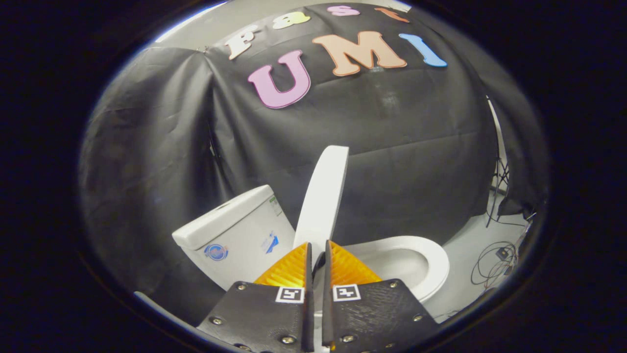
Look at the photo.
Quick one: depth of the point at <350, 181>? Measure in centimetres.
Approx. 67.5 cm
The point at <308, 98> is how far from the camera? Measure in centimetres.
Approx. 61.6 cm
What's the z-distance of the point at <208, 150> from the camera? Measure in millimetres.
Approx. 620 mm
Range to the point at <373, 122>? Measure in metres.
Approx. 0.576 m
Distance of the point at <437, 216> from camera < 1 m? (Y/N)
Y
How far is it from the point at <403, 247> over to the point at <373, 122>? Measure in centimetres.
Approx. 53.0 cm
